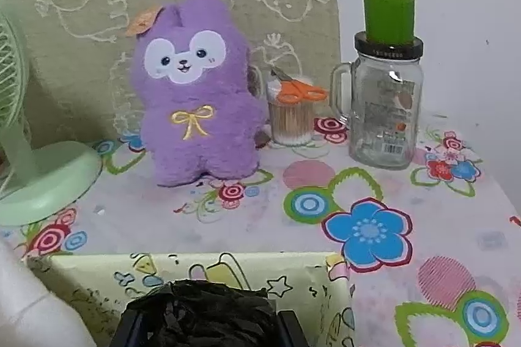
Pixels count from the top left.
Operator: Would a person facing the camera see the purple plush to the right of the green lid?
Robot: yes
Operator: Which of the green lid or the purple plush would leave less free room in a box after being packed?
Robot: the purple plush
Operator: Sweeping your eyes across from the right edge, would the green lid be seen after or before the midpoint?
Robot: before
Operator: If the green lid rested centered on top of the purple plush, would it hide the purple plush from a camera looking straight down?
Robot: no
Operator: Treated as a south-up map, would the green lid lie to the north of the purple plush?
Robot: no
